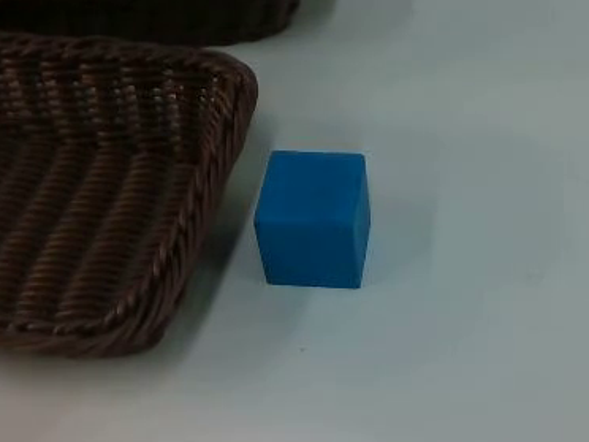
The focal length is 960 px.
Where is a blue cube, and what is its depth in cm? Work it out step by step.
Pixel: (311, 219)
Edges: (310, 286), (314, 153)
Span in pixels = √((314 − 310)² + (286 − 153)²) = 133 px
Physical span ≈ 6.8 cm
Distance = focal length × physical span / span in pixels = 960 × 6.8 / 133 = 49.1 cm
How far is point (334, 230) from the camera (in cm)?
46.1
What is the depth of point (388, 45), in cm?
62.0
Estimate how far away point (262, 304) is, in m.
0.49
